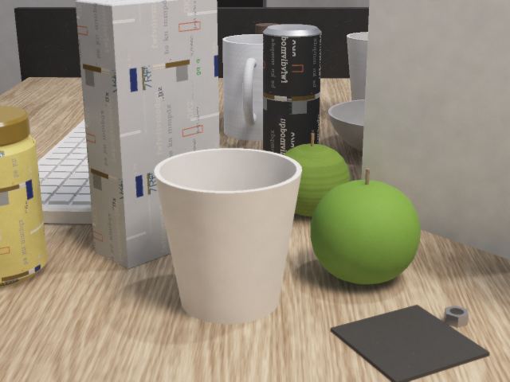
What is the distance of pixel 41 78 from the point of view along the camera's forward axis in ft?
3.85

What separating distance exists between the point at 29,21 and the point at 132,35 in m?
0.74

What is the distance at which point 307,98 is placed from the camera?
2.288 ft

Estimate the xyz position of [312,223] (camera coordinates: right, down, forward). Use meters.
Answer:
(0.037, 0.021, 0.498)

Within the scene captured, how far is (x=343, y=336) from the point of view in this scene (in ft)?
1.44

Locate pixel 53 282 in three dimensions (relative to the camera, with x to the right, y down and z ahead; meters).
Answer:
(-0.132, 0.061, 0.508)

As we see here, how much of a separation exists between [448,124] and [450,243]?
0.09 metres

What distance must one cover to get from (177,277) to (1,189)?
122mm

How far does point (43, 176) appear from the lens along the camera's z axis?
667 millimetres

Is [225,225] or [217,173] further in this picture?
[217,173]

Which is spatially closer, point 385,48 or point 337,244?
point 337,244

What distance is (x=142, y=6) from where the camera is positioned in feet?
1.59

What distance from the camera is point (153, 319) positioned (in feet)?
1.51

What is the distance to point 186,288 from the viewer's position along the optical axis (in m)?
0.46

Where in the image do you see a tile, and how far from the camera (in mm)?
(409, 344), 429 mm

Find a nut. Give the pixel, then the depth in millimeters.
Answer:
[456, 316], 450 millimeters

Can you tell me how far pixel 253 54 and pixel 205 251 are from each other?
1.355 ft

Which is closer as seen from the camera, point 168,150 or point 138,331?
point 138,331

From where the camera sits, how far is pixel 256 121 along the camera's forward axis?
830 millimetres
